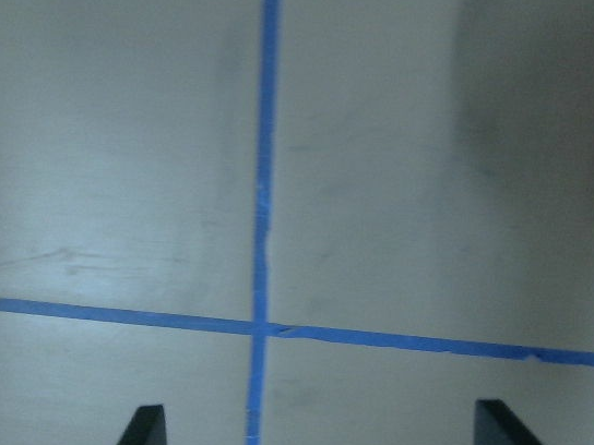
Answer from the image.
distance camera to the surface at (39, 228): 0.315 m
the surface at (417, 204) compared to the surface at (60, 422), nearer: The surface at (417, 204)
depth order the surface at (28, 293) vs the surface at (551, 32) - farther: The surface at (28, 293)
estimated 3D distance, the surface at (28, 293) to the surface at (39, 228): 0.047 m
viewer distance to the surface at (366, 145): 0.294 m
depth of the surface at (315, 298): 0.321 m
